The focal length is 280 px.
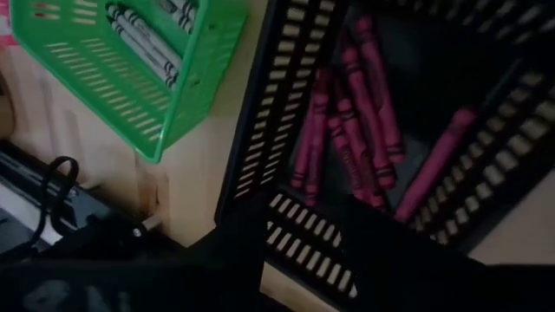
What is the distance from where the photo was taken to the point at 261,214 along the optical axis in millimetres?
84

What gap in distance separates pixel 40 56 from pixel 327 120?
205 millimetres

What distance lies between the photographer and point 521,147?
0.115m

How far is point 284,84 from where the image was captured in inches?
5.39

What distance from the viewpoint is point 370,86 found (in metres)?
0.153

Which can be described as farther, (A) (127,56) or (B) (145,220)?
(B) (145,220)

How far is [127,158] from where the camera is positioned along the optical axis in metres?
0.287

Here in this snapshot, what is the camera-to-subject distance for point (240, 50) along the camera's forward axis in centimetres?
18.5

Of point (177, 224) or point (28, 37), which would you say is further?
point (177, 224)

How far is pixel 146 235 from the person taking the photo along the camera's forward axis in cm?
28.2

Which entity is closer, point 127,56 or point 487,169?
point 487,169

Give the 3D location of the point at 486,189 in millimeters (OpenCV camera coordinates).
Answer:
(93, 14, 125)

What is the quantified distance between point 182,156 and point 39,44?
0.128 meters

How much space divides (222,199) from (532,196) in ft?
0.521

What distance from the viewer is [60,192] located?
0.310m

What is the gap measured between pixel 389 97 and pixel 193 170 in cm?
17.2

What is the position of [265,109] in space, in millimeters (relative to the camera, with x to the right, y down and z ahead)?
(-7, -24, 135)

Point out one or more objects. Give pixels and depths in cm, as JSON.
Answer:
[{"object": "black tray", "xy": [260, 130], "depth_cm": 14.2}]
